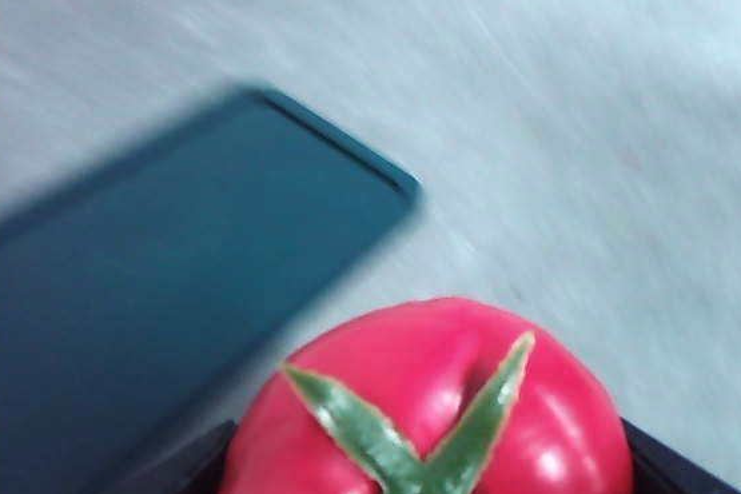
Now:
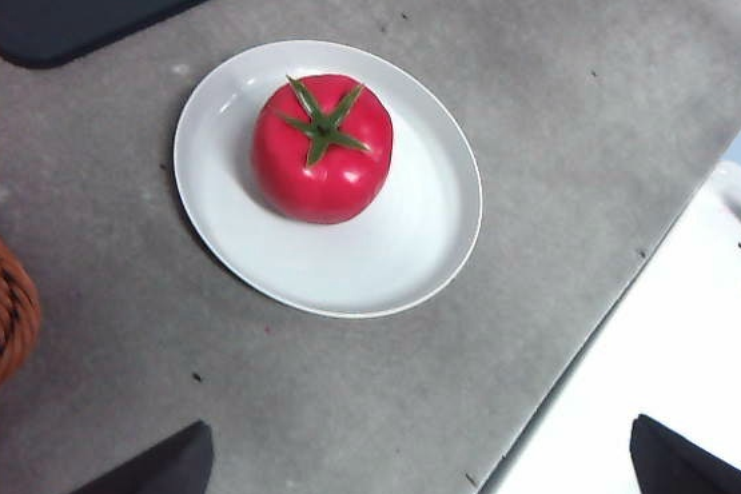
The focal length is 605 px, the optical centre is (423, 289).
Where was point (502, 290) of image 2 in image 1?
out of view
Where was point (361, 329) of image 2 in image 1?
out of view
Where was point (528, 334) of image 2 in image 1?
out of view
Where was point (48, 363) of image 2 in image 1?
out of view
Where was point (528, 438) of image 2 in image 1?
out of view
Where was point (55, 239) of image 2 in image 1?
out of view
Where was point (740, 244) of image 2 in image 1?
out of view
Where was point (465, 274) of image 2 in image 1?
out of view
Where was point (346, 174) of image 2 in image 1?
out of view
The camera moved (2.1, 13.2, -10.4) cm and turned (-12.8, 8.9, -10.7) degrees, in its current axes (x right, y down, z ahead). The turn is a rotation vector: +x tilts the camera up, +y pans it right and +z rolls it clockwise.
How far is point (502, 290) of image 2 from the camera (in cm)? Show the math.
Match in image 1: out of view, so can't triangulate
Depth by eye ≈ 40.2 cm
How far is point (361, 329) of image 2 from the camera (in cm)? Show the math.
Match in image 1: out of view, so can't triangulate
Depth by eye ≈ 35.6 cm
